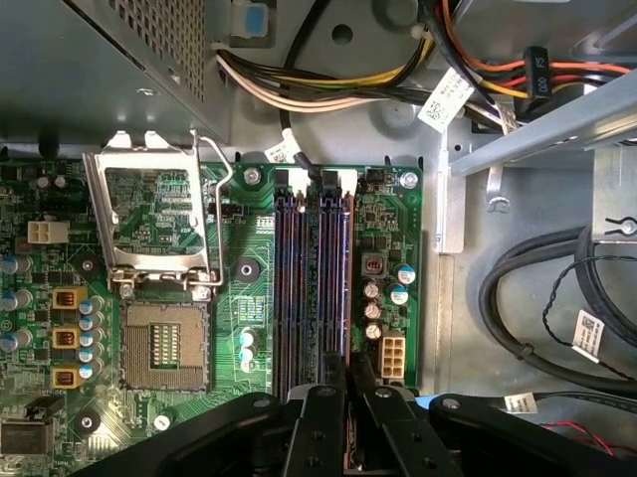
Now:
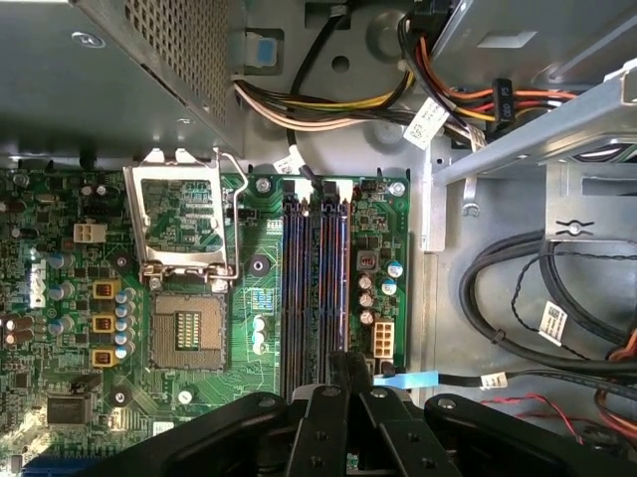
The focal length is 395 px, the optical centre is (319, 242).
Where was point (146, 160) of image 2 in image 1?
[110, 145]
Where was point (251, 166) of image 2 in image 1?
[238, 154]
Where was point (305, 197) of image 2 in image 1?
[300, 190]
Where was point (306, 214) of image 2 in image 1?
[302, 209]
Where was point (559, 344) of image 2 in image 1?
[597, 361]
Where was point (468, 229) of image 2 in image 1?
[490, 226]
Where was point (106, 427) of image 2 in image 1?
[70, 457]
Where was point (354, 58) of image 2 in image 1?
[358, 27]
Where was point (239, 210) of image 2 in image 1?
[223, 205]
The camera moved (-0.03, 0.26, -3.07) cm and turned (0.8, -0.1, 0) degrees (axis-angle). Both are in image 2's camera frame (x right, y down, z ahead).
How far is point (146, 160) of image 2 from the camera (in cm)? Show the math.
Match in image 1: (110, 145)
Lens distortion: small
Corrected for the turn = (110, 145) rotated by (-0.8, 0.1, 0) degrees = (112, 151)
Shift in x = 112 - 146 = -34 px
Pixels from centre = 112 - 319 = -207 px
Depth = (focal length * move right - pixels from centre * move ahead) / shift = (395 * (-0.03) - (-207) * (-3.07)) / (-34) = (-11.85 - 635.49) / (-34) = -647.34 / (-34) = 19.0 cm
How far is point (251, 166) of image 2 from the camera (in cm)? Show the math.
Match in image 1: (238, 154)
Lens distortion: small
Corrected for the turn = (238, 154) rotated by (-0.8, 0.1, 0) degrees = (239, 160)
Shift in x = 239 - 251 = -12 px
Pixels from centre = 239 - 319 = -80 px
Depth = (focal length * move right - pixels from centre * move ahead) / shift = (395 * (-0.03) - (-80) * (-3.07)) / (-12) = (-11.85 - 245.6) / (-12) = -257.45 / (-12) = 21.5 cm
